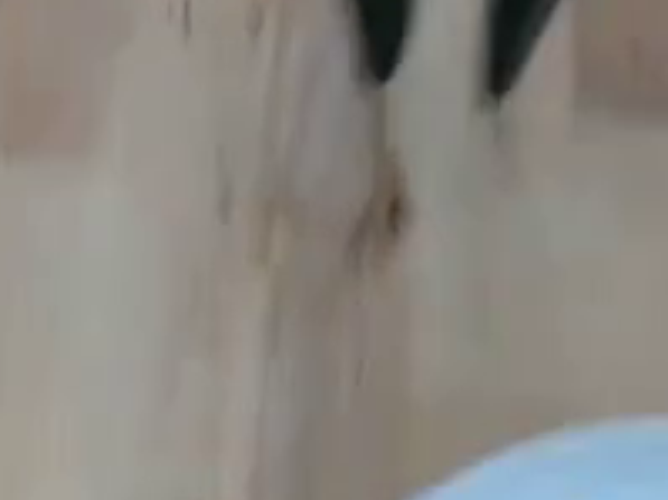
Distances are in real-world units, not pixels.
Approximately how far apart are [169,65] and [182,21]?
0.061 ft

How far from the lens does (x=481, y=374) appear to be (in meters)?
0.277

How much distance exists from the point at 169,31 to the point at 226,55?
0.021 meters

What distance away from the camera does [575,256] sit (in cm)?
29.9

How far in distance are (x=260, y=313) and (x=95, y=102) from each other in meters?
0.089

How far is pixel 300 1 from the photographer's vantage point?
35.3 cm

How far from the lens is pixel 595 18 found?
352 mm

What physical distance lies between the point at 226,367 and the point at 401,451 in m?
0.049

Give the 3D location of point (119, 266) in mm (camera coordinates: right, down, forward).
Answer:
(-59, 5, 293)

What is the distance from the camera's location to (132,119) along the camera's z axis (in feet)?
1.061

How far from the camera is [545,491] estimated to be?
22.5 cm

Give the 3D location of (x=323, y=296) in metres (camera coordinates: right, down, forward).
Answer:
(-0.003, 0.013, 0.289)

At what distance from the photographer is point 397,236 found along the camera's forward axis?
302 millimetres

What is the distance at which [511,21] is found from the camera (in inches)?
9.33

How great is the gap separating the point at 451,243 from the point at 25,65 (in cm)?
14.2

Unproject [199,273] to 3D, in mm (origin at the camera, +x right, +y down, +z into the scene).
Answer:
(-37, 7, 292)

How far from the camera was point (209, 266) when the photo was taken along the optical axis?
0.294 meters

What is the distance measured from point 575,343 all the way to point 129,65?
157 millimetres
